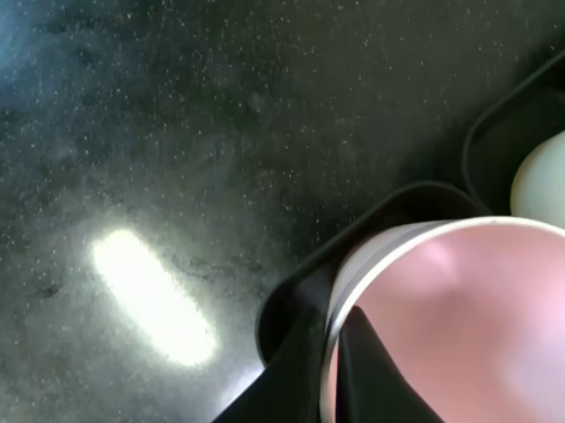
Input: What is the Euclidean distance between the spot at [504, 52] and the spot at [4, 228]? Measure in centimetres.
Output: around 23.2cm
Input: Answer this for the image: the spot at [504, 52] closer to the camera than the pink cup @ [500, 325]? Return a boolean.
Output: false
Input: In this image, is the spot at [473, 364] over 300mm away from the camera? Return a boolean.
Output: false
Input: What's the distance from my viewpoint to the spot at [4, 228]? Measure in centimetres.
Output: around 17.0cm
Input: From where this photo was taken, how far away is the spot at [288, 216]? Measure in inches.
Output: around 6.6in
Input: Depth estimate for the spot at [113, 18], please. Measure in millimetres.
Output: around 175mm
